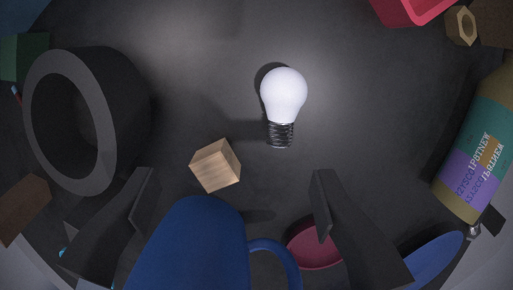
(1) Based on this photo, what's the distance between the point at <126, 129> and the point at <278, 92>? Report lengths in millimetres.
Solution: about 93mm
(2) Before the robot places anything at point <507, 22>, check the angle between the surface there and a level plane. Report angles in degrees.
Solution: about 90°
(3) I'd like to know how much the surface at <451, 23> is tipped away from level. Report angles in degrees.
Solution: about 90°
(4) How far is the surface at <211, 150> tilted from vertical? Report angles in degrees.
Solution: about 0°
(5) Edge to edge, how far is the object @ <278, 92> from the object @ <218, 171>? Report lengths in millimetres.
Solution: about 27mm
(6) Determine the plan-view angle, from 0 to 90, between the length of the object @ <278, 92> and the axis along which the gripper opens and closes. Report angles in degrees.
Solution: about 87°
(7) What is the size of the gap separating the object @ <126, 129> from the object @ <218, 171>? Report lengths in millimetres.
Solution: about 41mm
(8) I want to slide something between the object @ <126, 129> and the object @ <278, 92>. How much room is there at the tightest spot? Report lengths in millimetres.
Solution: about 81mm
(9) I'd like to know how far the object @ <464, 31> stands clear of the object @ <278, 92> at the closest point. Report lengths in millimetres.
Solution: about 148mm
